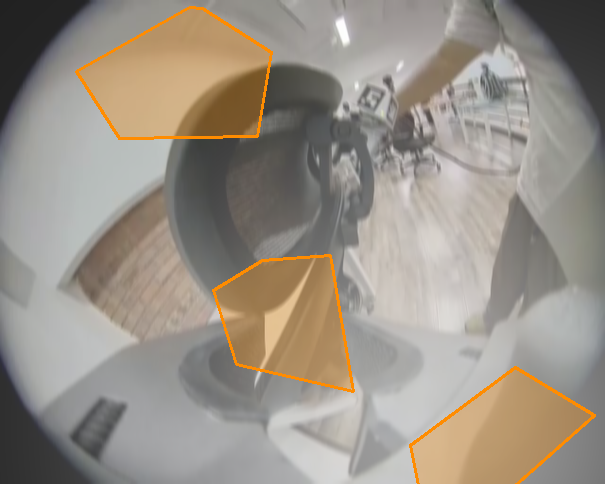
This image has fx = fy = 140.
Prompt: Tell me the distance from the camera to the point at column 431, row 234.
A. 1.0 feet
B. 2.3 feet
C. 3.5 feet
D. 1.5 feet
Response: C.

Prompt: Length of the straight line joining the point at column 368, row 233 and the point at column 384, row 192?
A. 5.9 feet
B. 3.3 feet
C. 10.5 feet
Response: B.

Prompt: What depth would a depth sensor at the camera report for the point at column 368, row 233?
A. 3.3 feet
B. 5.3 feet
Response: B.

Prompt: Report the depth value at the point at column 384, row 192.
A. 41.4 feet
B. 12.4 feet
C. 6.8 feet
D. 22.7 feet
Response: C.

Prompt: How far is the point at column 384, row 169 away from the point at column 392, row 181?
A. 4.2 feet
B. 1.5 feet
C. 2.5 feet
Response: C.

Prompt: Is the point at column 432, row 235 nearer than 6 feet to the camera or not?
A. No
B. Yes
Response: B.

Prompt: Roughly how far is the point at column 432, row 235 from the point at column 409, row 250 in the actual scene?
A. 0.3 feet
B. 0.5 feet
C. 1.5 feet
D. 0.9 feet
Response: D.

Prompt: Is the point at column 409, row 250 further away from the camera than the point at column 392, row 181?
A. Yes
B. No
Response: B.

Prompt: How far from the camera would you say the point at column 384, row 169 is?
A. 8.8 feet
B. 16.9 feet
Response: A.

